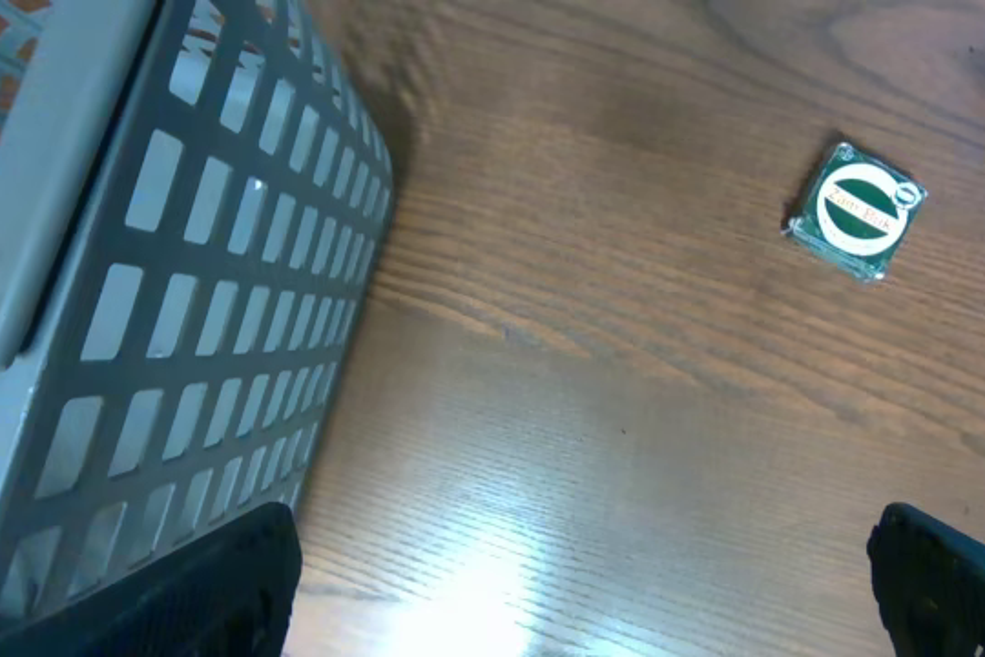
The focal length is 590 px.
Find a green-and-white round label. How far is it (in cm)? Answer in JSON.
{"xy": [863, 199], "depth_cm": 35.8}
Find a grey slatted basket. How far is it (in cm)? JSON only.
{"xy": [163, 391], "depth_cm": 18.6}
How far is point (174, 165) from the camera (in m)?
0.166
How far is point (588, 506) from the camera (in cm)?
37.8
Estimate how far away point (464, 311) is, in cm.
38.5
